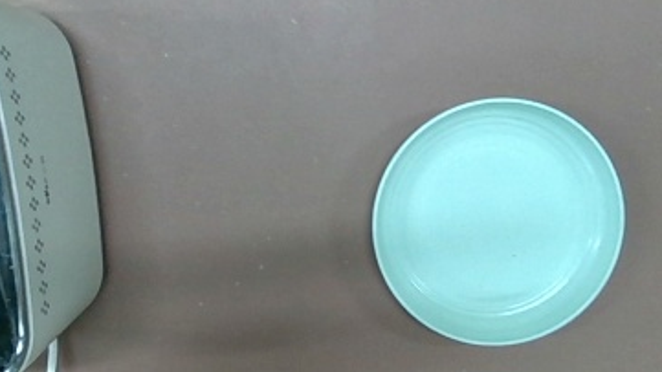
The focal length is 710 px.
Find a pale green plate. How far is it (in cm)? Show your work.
Position in the image: (499, 200)
Endpoints: (373, 221), (624, 221)
Span in the image = 624 − 373 = 251 px
Real span ≈ 19.9 cm
Distance = focal length × real span ÷ span in the image = 710 × 19.9 ÷ 251 = 56.3 cm
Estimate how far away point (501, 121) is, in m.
0.564
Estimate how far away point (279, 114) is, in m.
0.575
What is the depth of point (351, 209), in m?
0.583
